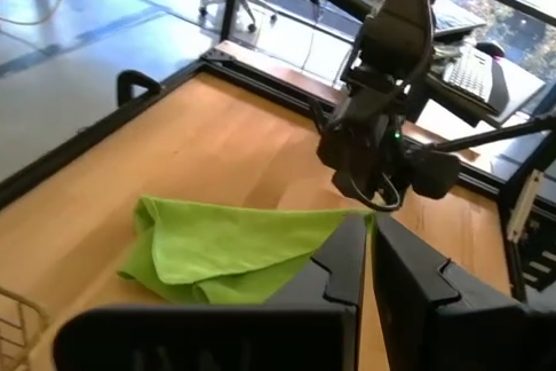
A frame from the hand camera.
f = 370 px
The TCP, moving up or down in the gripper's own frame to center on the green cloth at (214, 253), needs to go 21.7 cm down.
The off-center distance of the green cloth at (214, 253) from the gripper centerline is 17.0 cm left.
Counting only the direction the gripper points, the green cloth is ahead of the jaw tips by 32.7 cm.
